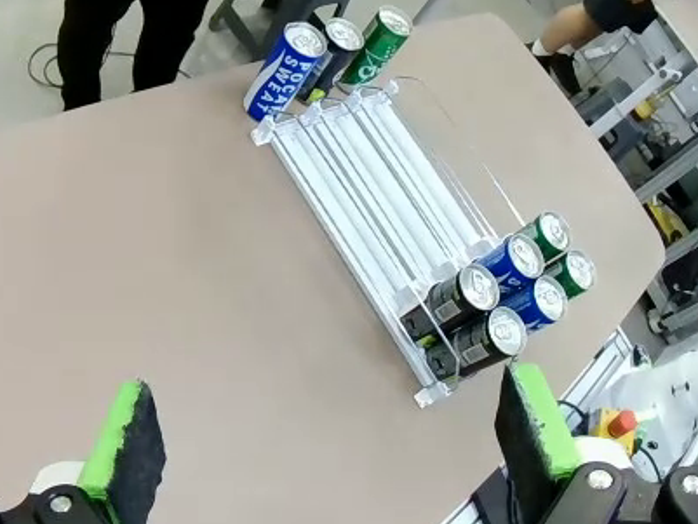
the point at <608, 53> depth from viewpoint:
125.0 in
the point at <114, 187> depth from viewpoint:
24.5 in
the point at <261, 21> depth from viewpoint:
78.6 in
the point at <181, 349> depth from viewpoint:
23.3 in
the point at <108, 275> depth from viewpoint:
23.0 in
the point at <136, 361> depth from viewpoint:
22.2 in
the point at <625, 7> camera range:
80.9 in
